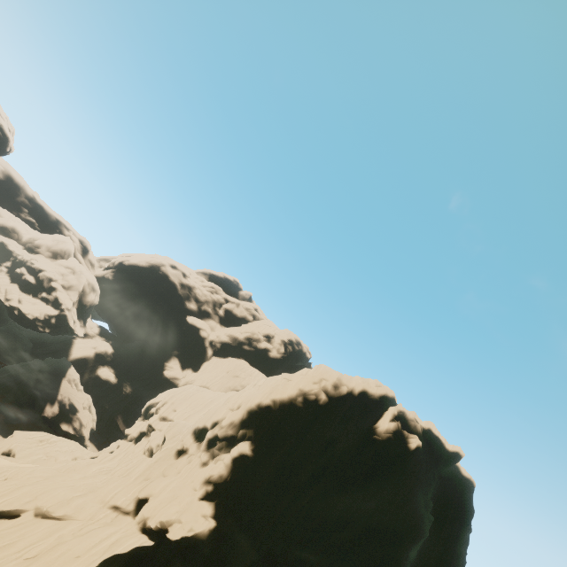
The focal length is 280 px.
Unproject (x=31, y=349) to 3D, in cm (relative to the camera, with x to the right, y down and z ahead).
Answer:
(-6523, 1708, 7338)

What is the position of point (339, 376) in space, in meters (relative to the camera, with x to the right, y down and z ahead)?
(5.75, 9.56, 28.98)

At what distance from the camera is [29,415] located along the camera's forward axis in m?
52.5

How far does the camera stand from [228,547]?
22188mm

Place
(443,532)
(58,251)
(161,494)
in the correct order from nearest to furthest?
(161,494) → (443,532) → (58,251)

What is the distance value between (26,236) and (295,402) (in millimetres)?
84939

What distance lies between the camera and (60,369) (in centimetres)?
6156

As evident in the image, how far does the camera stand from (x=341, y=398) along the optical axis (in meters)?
27.6

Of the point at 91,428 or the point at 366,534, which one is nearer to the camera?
the point at 366,534

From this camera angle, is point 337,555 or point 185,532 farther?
point 337,555

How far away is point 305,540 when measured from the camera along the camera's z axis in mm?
25578

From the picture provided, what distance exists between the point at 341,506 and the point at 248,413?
11256 mm

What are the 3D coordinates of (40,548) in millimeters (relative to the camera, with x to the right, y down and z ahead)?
(-15106, 16481, 17609)

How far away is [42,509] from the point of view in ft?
70.1

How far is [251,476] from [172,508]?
6362 mm

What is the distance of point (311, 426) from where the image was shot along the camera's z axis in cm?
2670

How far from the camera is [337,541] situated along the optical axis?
25.1 meters

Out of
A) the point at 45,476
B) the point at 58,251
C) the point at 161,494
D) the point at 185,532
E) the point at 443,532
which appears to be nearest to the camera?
the point at 185,532

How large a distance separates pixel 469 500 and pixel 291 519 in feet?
79.3

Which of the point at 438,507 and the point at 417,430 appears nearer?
the point at 417,430

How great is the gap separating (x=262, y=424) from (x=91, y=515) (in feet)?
47.4

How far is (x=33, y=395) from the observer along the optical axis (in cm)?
5372

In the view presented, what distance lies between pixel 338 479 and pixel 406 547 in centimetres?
1000
